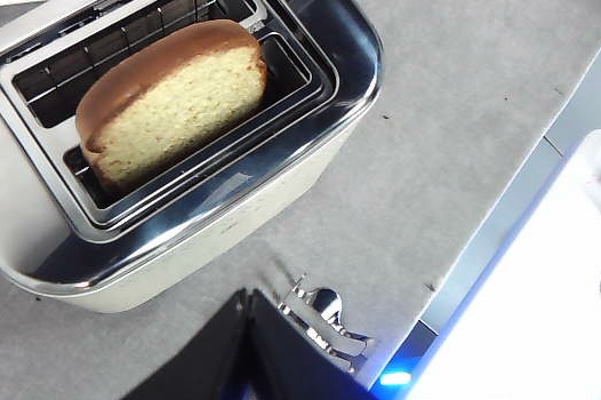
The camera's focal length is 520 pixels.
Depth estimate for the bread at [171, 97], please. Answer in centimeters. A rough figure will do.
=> 25
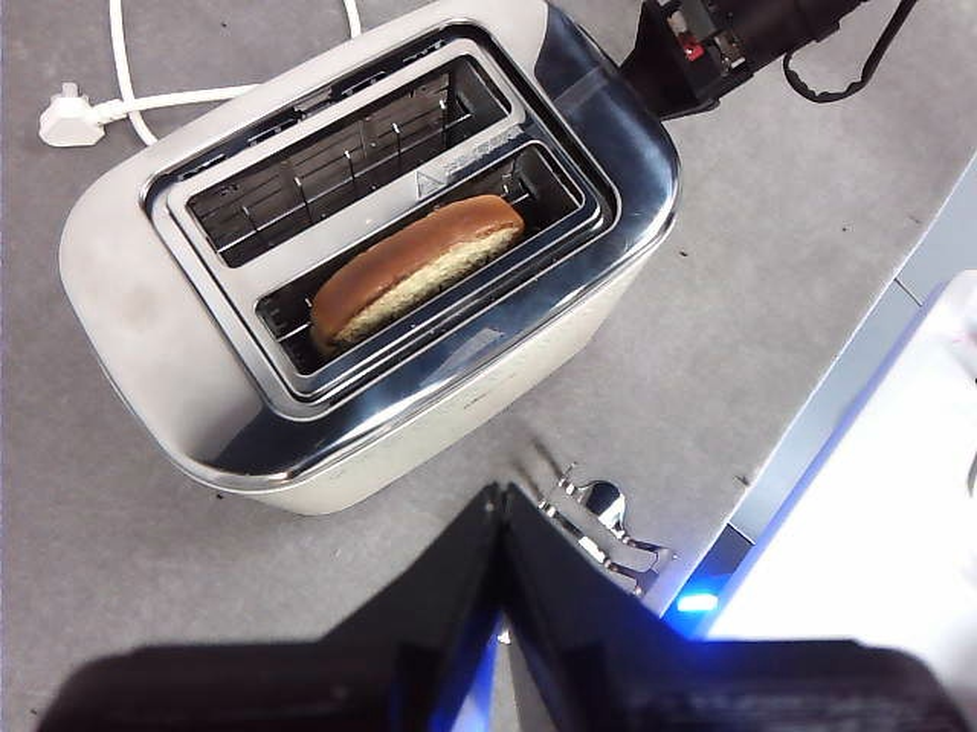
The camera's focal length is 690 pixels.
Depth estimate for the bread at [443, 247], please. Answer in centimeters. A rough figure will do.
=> 26
